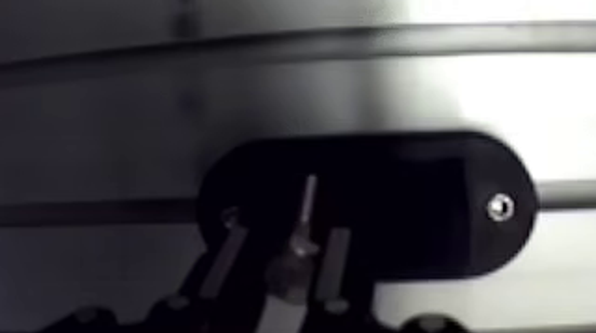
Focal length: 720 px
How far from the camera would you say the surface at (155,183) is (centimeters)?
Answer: The depth is 23.3 cm.
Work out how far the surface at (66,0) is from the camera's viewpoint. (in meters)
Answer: About 0.225 m from the camera.
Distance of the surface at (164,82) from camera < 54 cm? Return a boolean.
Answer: true
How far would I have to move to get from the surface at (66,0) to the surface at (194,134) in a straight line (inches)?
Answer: Looks like 2.5 in.
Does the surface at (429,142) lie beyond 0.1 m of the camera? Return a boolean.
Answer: true
